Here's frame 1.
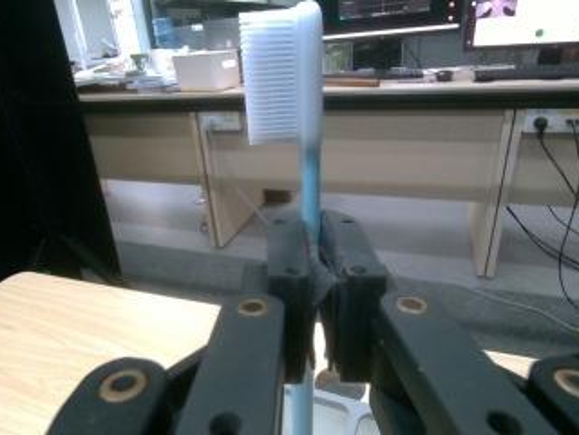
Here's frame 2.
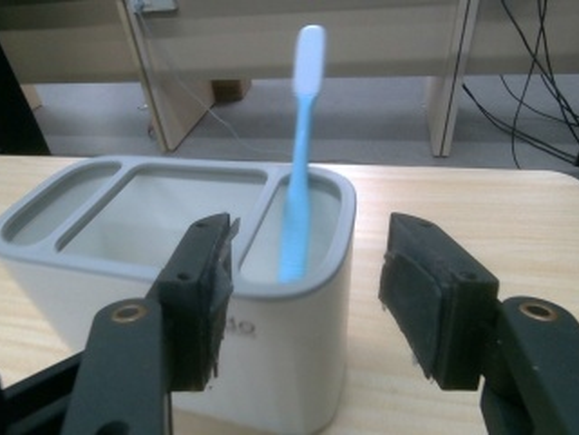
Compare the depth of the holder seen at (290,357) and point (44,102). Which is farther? Point (44,102).
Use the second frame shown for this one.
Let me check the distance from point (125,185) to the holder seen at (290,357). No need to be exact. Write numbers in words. Eleven centimetres.
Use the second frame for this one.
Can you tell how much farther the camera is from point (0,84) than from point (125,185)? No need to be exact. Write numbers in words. Ninety centimetres.
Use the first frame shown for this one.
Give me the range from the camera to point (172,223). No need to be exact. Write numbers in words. Two hundred twenty centimetres.
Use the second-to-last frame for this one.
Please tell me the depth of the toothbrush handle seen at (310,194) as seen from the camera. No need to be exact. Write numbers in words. Ten centimetres.
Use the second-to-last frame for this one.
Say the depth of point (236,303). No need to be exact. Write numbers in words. Seven centimetres.
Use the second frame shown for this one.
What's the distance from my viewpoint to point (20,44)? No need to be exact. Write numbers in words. One hundred sixty centimetres.
